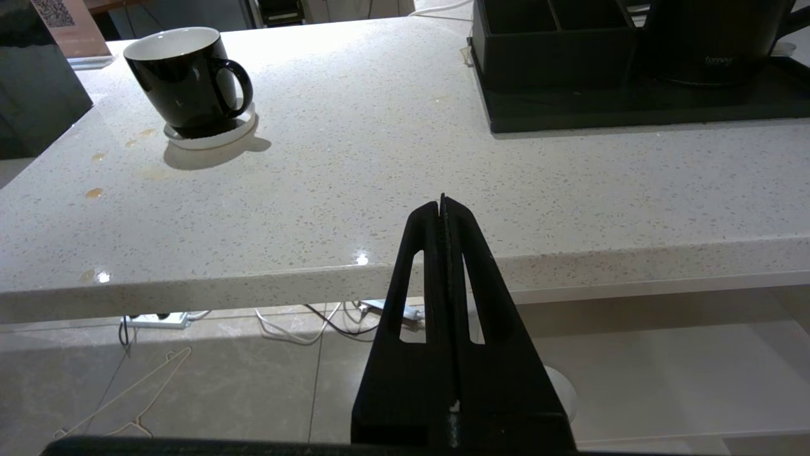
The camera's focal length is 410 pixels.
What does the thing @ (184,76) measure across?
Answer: 3.4 inches.
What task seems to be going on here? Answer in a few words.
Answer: Unclear; perhaps tidying the counter
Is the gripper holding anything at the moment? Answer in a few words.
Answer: No, it's empty
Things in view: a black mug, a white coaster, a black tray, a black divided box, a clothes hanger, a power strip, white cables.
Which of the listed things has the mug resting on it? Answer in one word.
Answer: Coaster
